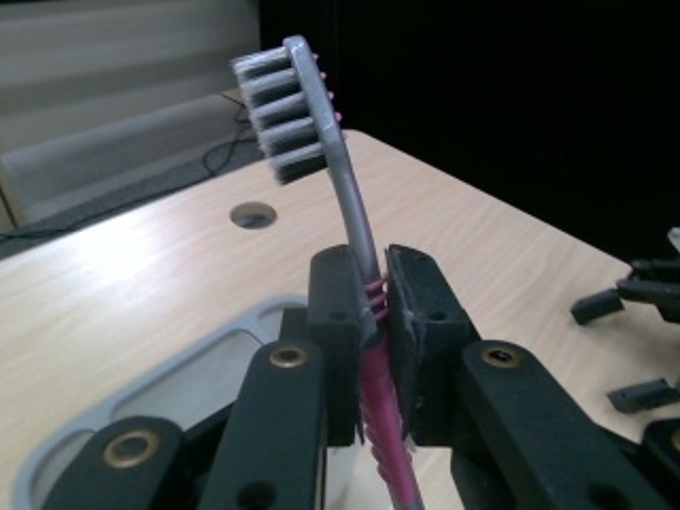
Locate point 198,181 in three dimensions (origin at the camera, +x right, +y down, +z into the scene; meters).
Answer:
(-0.552, -0.286, 1.784)

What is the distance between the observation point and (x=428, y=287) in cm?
8.8

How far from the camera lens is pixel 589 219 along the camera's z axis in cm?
114.2

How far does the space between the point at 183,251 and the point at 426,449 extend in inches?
10.78

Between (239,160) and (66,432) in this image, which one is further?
(239,160)

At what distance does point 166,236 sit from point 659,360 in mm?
460

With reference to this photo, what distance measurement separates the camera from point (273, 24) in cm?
138.4

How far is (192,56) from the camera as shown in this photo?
5.256 feet

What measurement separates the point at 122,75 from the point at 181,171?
1.515 ft

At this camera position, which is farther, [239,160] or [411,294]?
[239,160]

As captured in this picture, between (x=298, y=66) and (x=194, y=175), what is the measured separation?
1.83 metres

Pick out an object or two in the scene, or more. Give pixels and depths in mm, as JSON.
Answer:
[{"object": "toothbrush", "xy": [336, 160], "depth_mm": 93}]

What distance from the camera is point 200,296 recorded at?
0.39 metres

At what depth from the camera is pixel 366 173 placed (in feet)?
1.90

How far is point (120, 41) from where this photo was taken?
1.37 m

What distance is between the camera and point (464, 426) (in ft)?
0.24

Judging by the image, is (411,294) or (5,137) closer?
(411,294)

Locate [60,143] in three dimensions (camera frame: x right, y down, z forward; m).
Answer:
(-1.018, -0.407, 1.639)
